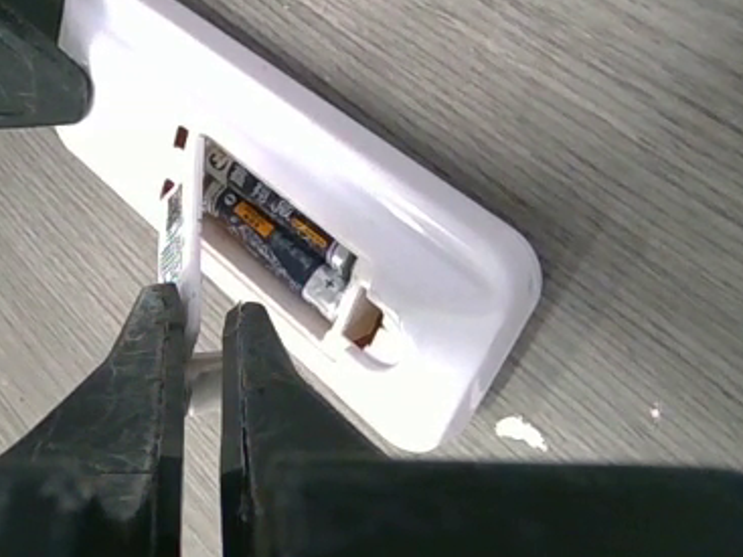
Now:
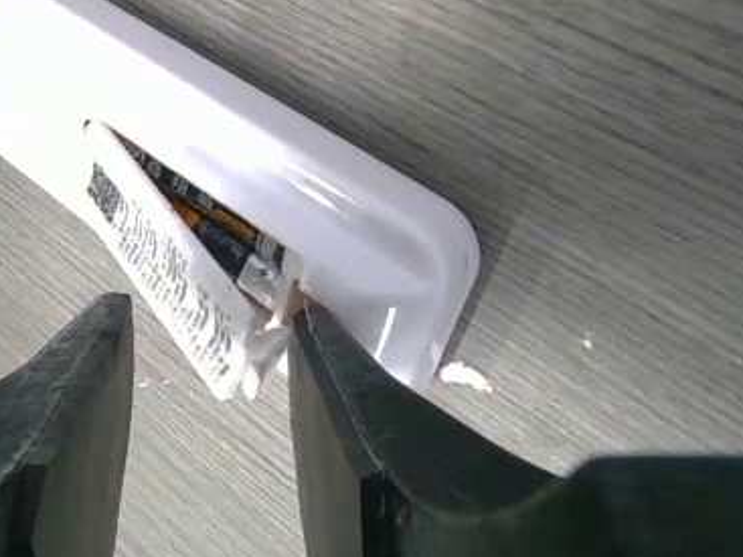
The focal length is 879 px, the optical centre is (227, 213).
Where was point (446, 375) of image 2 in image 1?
[502, 429]
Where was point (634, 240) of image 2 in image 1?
[721, 316]
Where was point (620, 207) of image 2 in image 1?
[713, 283]
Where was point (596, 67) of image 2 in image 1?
[713, 147]
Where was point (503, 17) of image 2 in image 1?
[629, 88]
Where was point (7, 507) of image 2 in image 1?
on the gripper
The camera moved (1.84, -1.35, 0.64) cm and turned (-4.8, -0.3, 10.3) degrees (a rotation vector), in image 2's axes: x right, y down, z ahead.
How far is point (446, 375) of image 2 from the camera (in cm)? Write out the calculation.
In image 1: (502, 429)
Lens distortion: small
With the camera's turn undone = (502, 429) rotated by (4.8, 0.3, -10.3) degrees = (530, 301)
Parallax in x = 530 - 446 = 84 px
Pixels from centre = 530 - 227 = 303 px
Depth = (focal length * move right - pixels from centre * move ahead) / parallax = (879 * 1.84 - 303 * 0.64) / 84 = (1617.36 - 193.92) / 84 = 1423.44 / 84 = 16.9 cm
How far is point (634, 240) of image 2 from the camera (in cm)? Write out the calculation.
In image 1: (721, 316)
Lens distortion: small
With the camera's turn undone = (721, 316) rotated by (4.8, 0.3, -10.3) degrees = (730, 152)
Parallax in x = 730 - 634 = 96 px
Pixels from centre = 730 - 227 = 503 px
Depth = (focal length * move right - pixels from centre * move ahead) / parallax = (879 * 1.84 - 503 * 0.64) / 96 = (1617.36 - 321.92) / 96 = 1295.44 / 96 = 13.5 cm
